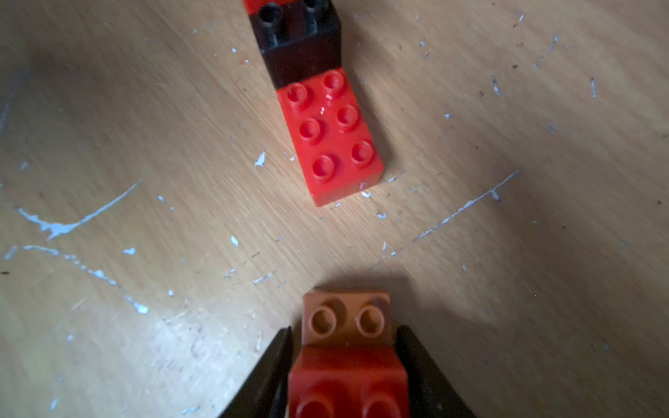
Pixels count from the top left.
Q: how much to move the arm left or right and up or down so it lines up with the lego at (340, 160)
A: right: 0 millimeters, then up: 61 millimeters
